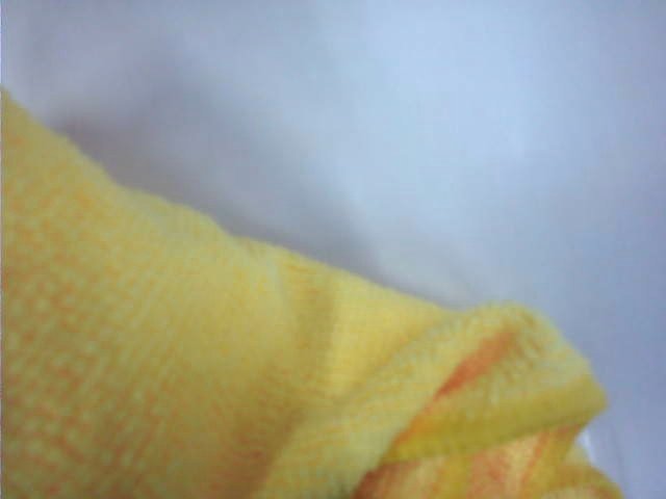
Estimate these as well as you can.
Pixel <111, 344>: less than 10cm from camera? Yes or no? yes
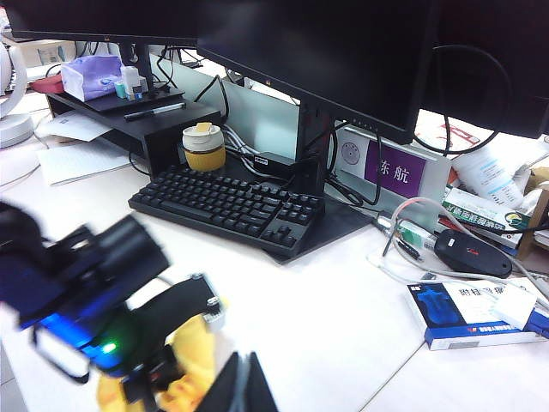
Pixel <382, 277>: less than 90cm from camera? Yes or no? yes
